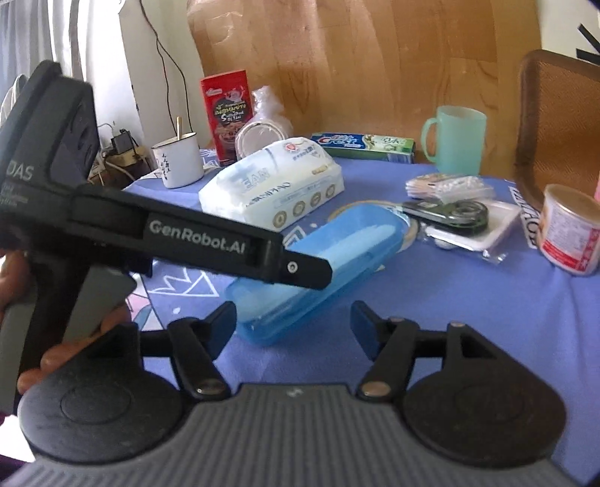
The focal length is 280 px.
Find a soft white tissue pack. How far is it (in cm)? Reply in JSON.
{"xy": [274, 187], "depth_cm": 27.6}
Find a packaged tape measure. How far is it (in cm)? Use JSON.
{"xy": [461, 217], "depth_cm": 21.1}
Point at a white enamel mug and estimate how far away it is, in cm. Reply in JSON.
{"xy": [180, 163], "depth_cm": 45.8}
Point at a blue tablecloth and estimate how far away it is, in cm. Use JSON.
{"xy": [469, 307], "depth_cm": 16.3}
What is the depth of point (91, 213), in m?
0.076
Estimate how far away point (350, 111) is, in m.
0.502
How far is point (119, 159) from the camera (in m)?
0.637
